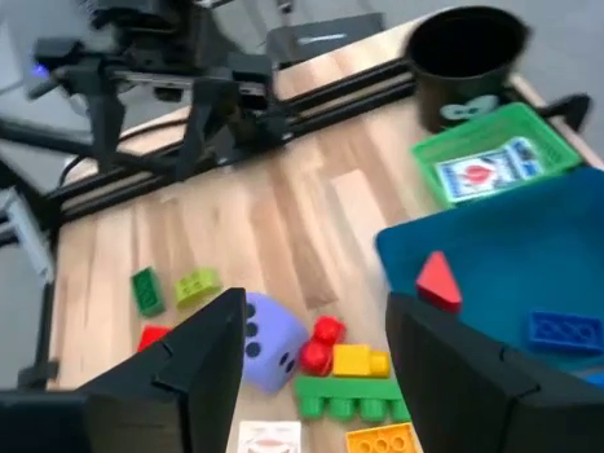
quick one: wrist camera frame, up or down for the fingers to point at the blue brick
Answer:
down
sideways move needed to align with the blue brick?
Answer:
right 27.5 cm
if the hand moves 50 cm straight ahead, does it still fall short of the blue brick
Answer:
no
